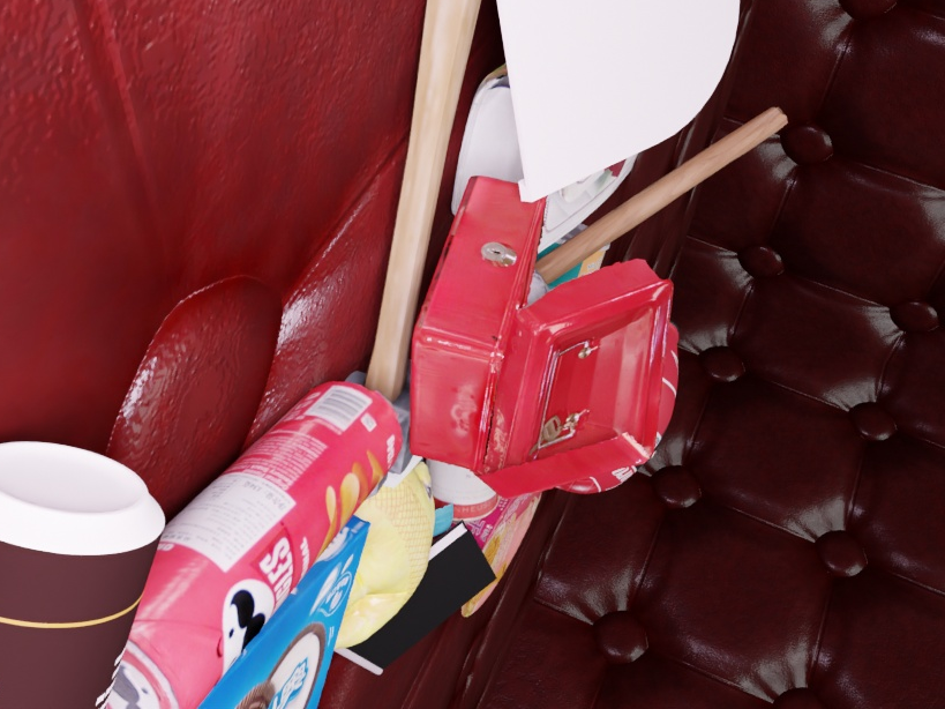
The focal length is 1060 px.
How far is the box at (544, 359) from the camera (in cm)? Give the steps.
Endpoints: (510, 182), (510, 498)
True span ≈ 20.1 cm
Span in the image = 498 - 182 = 316 px
Distance = focal length * true span / span in the image = 1060 * 20.1 / 316 = 67.4 cm
